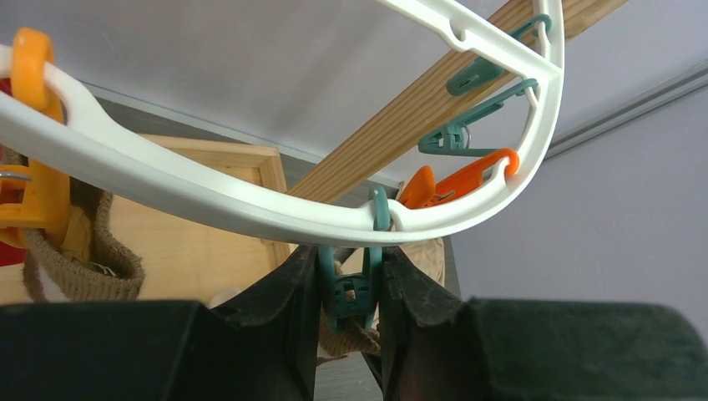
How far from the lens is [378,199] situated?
0.11m

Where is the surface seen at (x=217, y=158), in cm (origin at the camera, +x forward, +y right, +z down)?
(52.1, -19.7, -6.4)

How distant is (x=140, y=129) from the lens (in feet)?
1.66

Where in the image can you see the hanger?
(167, 185)

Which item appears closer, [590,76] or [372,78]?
[372,78]

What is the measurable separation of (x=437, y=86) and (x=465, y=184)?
0.17 meters

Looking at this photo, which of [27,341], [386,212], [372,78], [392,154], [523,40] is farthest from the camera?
[372,78]

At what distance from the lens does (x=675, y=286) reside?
1.766 feet

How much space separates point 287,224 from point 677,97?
0.76 meters

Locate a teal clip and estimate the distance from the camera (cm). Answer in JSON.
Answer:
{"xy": [350, 296], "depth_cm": 12.1}

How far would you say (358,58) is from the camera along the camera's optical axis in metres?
0.49

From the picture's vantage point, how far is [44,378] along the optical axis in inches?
1.20

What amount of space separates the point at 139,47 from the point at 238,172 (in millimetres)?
206

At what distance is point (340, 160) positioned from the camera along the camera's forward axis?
1.283 ft

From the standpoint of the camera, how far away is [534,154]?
163 millimetres

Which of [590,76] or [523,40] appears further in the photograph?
[590,76]

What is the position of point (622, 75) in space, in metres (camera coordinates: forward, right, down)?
(0.580, 0.437, -0.207)

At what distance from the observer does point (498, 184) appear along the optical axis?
0.475ft
